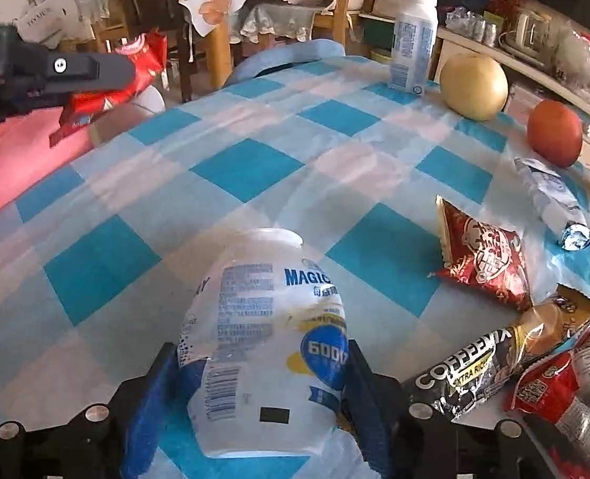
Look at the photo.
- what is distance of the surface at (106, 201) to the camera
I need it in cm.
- Roughly 18.3 cm from the viewpoint.
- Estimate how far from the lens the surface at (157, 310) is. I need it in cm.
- It's 13.2 cm away.
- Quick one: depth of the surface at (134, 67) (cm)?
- I'd estimate 12.2 cm.
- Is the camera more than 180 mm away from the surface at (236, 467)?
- no
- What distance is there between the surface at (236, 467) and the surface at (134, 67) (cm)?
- 17.1 cm or so.
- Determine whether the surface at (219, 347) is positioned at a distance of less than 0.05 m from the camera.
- no
